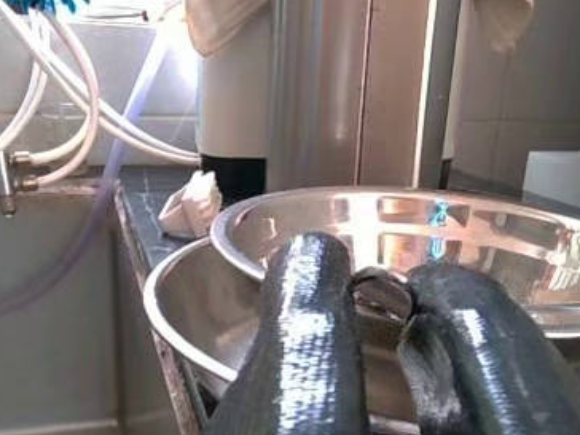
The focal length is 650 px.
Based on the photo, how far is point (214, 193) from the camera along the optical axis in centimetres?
41.0

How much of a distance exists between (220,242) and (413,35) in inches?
9.46

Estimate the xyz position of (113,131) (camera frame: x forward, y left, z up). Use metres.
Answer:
(0.494, 0.136, 0.066)

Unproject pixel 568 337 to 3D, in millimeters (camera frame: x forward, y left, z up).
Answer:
(147, -65, -28)

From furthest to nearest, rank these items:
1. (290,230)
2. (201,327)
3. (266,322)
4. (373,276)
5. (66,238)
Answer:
1. (66,238)
2. (290,230)
3. (201,327)
4. (373,276)
5. (266,322)

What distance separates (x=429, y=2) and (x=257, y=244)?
0.728 feet

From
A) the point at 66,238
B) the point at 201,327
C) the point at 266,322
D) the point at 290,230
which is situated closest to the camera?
the point at 266,322

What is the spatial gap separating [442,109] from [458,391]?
346mm

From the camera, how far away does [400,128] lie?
392mm

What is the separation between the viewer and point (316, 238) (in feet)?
0.332

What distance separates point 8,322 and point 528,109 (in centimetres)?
57.3

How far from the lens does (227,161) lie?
0.487 m

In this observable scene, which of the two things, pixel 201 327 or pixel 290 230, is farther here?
pixel 290 230

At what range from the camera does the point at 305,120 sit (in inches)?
15.12

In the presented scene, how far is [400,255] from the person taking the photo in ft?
0.816

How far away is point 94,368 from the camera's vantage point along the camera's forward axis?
55.9cm

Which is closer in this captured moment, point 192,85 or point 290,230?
point 290,230

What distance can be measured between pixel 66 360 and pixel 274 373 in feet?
1.772

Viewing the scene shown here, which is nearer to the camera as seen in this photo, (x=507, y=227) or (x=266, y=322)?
(x=266, y=322)

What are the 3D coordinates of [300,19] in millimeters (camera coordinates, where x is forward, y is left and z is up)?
(371, -6, 112)

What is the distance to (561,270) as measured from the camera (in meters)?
0.228

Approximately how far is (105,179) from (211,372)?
1.338ft

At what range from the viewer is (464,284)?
85 millimetres
